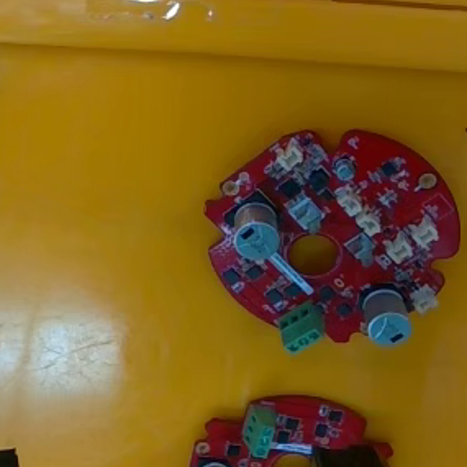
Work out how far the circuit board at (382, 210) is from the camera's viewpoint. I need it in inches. Depth: 9.1 in.
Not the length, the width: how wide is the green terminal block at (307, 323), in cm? Around 1.9 cm, I'd say.
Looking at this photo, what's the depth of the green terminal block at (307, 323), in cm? Looks like 25.1 cm.
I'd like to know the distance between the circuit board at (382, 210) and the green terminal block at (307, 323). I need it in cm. 5.4 cm or so.
